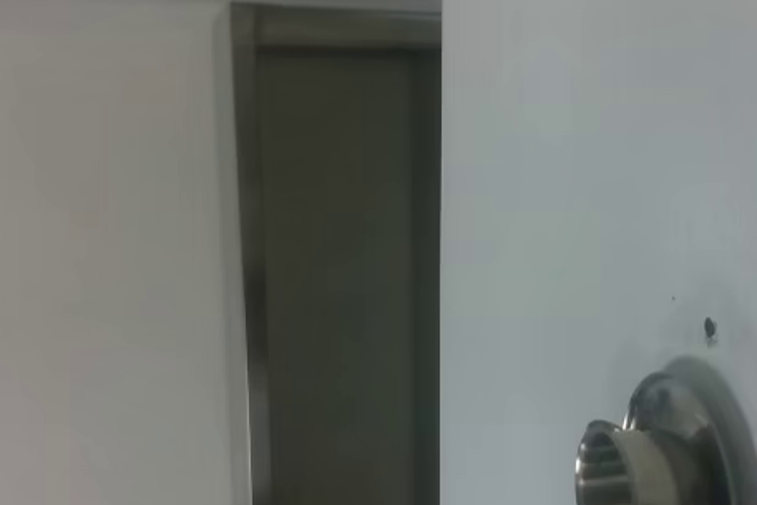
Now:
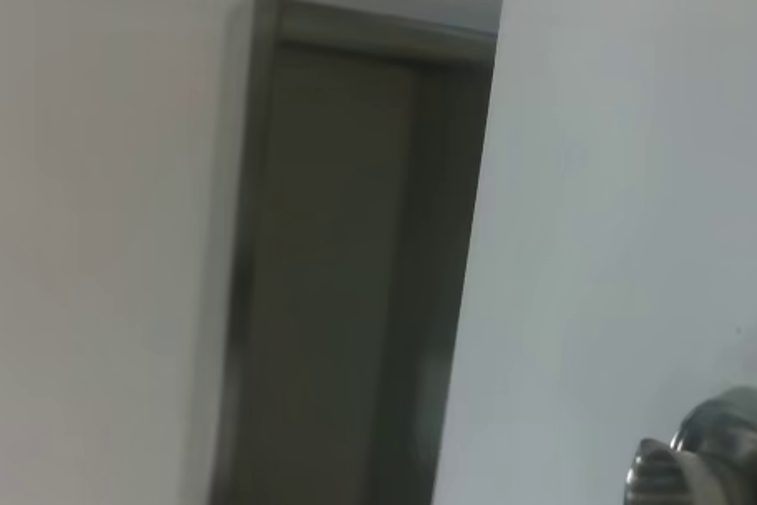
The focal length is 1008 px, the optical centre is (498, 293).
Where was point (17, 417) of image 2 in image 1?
[57, 453]
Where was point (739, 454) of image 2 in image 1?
[685, 427]
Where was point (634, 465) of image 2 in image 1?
[581, 452]
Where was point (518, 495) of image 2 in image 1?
[508, 485]
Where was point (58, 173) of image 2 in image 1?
[63, 209]
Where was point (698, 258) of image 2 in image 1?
[630, 226]
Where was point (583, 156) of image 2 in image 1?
[523, 133]
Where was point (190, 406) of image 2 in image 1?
[223, 421]
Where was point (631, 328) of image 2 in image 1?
[582, 305]
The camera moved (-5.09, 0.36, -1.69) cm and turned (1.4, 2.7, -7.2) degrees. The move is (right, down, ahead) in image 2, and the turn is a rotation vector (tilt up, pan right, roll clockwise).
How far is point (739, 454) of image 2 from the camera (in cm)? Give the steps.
Same point in image 1: (685, 427)
Lens distortion: small
Corrected for the turn = (685, 427) rotated by (-1.4, -2.7, 7.2) degrees = (617, 470)
Parallax in x = 617 − 739 = -122 px
Pixels from centre = 617 − 498 = 119 px
Depth = (focal length × move right − pixels from centre × move ahead) / parallax = (1008 × (-5.09) − 119 × (-1.69)) / (-122) = (-5130.72 − (-201.11)) / (-122) = -4929.61 / (-122) = 40.4 cm
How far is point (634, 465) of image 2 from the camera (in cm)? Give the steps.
Same point in image 1: (581, 452)
Lens distortion: small
Corrected for the turn = (581, 452) rotated by (-1.4, -2.7, 7.2) degrees = (512, 483)
Parallax in x = 512 − 634 = -122 px
Pixels from centre = 512 − 498 = 14 px
Depth = (focal length × move right − pixels from centre × move ahead) / parallax = (1008 × (-5.09) − 14 × (-1.69)) / (-122) = (-5130.72 − (-23.66)) / (-122) = -5107.06 / (-122) = 41.9 cm
